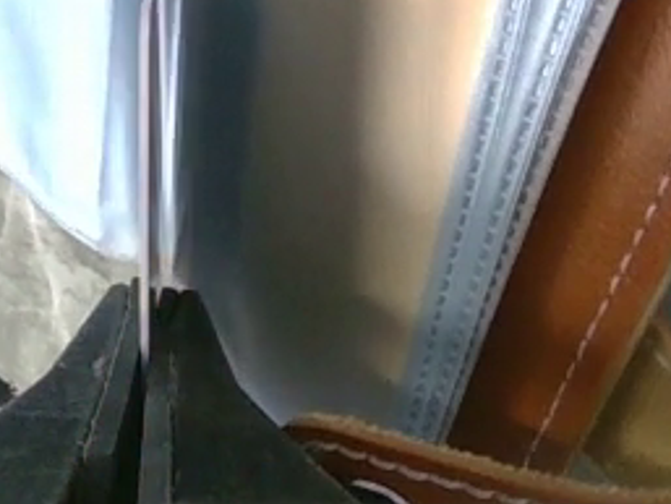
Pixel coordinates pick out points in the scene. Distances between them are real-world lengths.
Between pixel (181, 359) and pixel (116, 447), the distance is 1 in.
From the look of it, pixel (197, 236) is 6 in from the camera.
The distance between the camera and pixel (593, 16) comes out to 4 in.
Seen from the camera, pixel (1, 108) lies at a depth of 7 in.
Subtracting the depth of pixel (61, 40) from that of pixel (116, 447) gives -3 in.
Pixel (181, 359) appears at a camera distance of 4 in.
